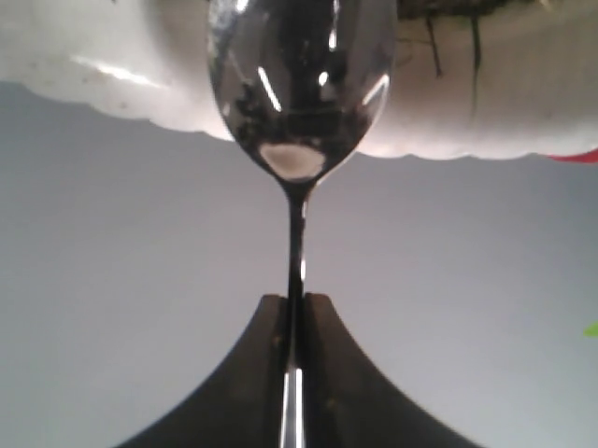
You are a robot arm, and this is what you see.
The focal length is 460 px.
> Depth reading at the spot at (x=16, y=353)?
around 0.67 m
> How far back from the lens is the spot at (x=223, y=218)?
around 0.69 m
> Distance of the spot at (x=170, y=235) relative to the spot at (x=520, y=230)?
around 0.53 m
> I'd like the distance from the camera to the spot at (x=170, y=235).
around 0.69 m
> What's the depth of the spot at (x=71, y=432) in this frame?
around 0.67 m
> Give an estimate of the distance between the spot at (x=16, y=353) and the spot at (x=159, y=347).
around 0.20 m
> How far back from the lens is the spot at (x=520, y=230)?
around 0.70 m
